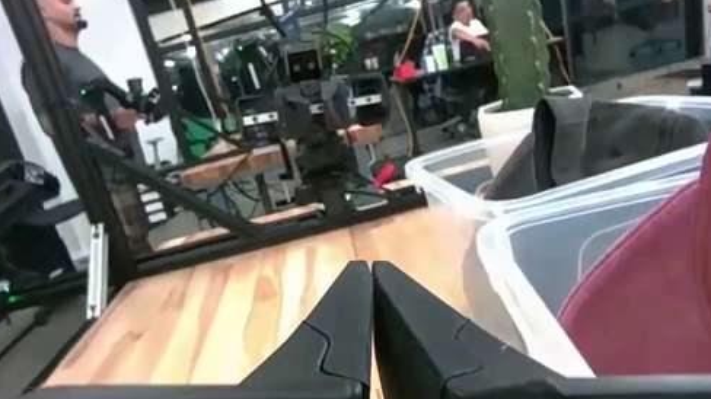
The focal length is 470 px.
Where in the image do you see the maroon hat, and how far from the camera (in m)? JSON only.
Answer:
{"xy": [700, 267], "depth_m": 0.237}

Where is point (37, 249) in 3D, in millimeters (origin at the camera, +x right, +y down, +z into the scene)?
(-2135, 337, 3045)

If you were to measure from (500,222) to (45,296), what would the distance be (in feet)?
2.593

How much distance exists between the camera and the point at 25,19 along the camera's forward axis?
2.125 feet

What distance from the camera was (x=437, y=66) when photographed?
442.5cm

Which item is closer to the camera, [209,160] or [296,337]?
[296,337]

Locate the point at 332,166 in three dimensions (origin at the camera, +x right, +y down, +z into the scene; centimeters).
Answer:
(-3.7, -5.2, 75.7)

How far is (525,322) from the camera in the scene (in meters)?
0.184

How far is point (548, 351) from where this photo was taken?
0.161 meters

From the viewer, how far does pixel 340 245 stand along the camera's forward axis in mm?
700

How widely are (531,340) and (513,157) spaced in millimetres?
302

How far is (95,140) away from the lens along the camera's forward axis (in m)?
0.703

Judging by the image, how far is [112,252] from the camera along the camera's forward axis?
0.743 metres

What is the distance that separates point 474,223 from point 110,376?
42.3 cm

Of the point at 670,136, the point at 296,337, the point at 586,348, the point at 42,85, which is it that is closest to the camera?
the point at 296,337

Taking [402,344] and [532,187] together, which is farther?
[532,187]

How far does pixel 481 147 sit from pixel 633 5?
5.508m

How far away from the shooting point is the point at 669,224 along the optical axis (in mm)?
245
